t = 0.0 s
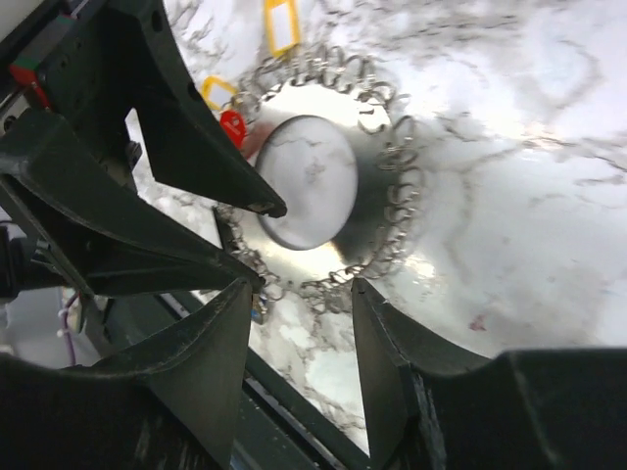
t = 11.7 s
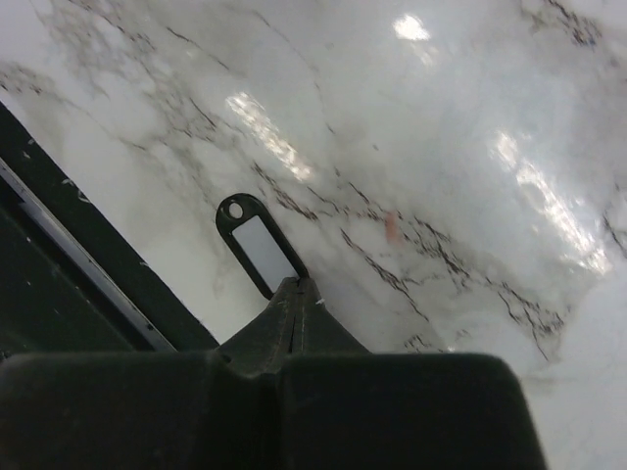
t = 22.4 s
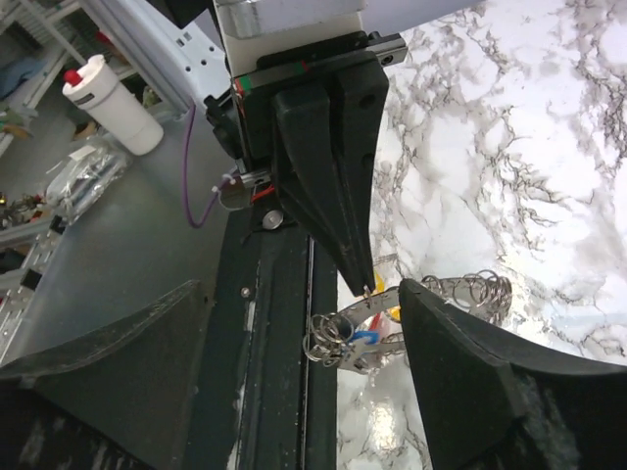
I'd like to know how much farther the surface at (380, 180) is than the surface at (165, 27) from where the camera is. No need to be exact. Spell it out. seventy-seven millimetres
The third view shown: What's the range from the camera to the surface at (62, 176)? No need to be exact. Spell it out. seven hundred one millimetres
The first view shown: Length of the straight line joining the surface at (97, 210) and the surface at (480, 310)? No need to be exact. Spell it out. one hundred seventy millimetres
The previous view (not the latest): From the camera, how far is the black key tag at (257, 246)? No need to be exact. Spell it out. one hundred fifty millimetres
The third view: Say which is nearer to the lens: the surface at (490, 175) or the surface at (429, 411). the surface at (429, 411)
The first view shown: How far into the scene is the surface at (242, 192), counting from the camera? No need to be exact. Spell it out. two hundred eight millimetres
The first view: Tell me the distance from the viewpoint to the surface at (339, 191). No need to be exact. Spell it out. two hundred thirty-four millimetres
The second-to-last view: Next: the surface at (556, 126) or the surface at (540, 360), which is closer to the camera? the surface at (556, 126)
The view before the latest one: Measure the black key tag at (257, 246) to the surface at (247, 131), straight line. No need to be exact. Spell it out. forty-three millimetres
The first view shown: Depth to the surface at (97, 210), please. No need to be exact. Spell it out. one hundred twenty-seven millimetres
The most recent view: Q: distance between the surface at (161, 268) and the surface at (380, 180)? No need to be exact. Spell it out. three hundred twenty-nine millimetres
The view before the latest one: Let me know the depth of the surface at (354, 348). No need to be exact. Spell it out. eighty-two millimetres
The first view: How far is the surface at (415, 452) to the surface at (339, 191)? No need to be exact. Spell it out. one hundred eighty-one millimetres
